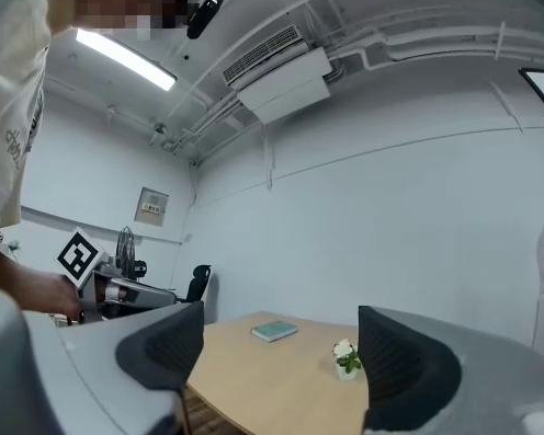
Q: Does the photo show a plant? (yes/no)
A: Yes
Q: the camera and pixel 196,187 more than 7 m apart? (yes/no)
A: No
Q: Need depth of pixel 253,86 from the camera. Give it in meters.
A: 1.40 m
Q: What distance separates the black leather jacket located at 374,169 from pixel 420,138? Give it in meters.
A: I don't see any black leather jacket in this image.
